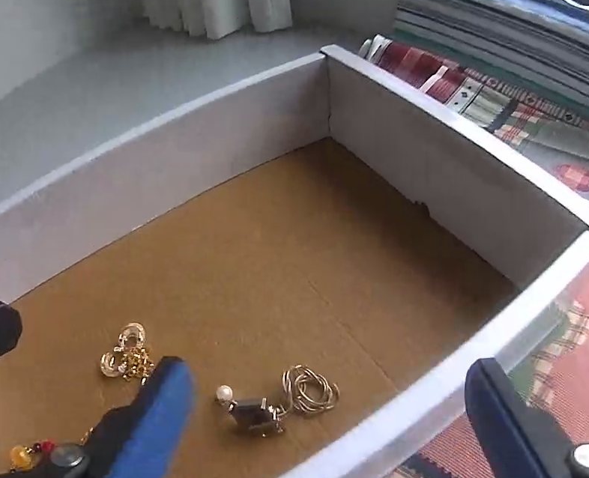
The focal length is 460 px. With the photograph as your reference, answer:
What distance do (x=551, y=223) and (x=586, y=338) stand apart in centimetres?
10.2

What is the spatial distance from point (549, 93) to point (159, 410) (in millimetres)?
553

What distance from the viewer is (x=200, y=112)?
1.264 feet

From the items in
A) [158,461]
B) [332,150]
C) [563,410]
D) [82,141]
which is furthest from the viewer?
[82,141]

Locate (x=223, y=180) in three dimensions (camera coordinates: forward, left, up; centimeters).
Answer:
(45.3, 7.1, 5.7)

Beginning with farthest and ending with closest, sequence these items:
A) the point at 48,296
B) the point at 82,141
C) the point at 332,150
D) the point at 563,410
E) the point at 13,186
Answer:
the point at 82,141 → the point at 13,186 → the point at 332,150 → the point at 48,296 → the point at 563,410

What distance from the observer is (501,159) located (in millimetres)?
292

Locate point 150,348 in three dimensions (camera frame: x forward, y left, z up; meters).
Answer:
(0.338, 0.112, -0.085)

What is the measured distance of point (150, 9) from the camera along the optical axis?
807 mm

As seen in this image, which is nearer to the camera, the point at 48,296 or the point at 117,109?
the point at 48,296

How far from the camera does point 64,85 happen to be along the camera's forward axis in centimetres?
72.7

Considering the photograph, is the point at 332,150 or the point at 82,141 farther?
the point at 82,141

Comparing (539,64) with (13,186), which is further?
(13,186)

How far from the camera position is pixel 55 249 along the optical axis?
1.261 ft

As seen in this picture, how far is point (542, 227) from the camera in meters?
0.284

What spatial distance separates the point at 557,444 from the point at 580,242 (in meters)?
0.214

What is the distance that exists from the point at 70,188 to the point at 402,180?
29.3cm

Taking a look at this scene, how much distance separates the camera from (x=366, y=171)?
445mm

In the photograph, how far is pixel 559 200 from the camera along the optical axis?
262 mm

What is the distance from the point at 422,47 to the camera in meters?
0.571

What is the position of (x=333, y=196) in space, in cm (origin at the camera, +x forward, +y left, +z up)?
(42.6, -3.6, 3.9)

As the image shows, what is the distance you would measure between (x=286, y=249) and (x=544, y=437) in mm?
321

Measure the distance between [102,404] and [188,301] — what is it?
110mm
